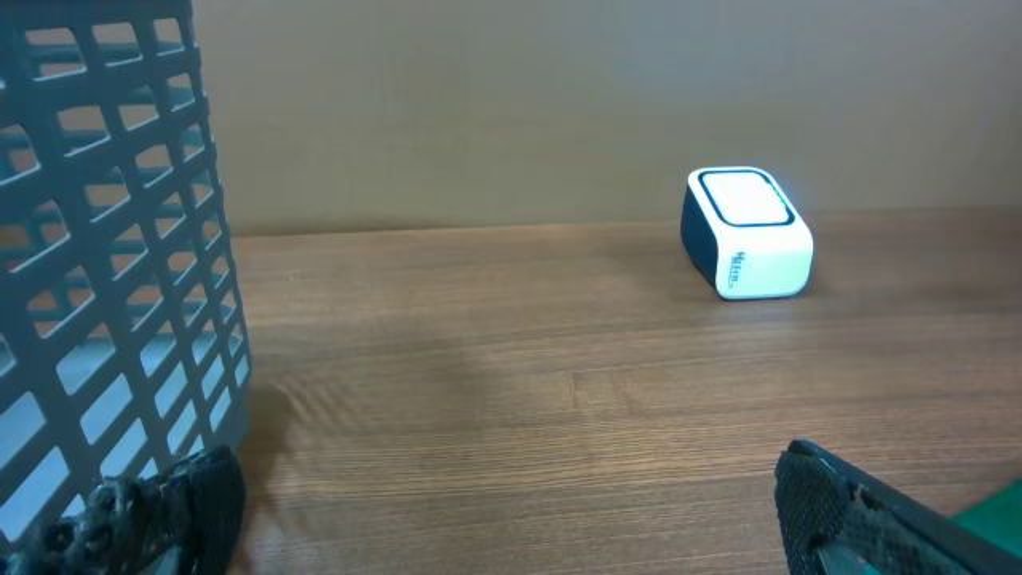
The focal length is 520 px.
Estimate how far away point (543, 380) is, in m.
0.381
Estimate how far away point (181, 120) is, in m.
0.243
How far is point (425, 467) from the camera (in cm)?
31.2
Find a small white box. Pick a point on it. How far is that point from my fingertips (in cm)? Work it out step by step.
Where the fingertips would meet: at (509, 472), depth ≈ 9.5 cm
Small white box: at (746, 238), depth ≈ 45.0 cm
Forward = object depth - fingertip depth = 45.0 - 9.5 = 35.5 cm
Right of the fingertips ≈ 20.2 cm
Down from the fingertips ≈ -7.7 cm
Distance = √(forward² + right² + down²) = √(35.5² + 20.2² + (-7.7)²) = 41.6 cm
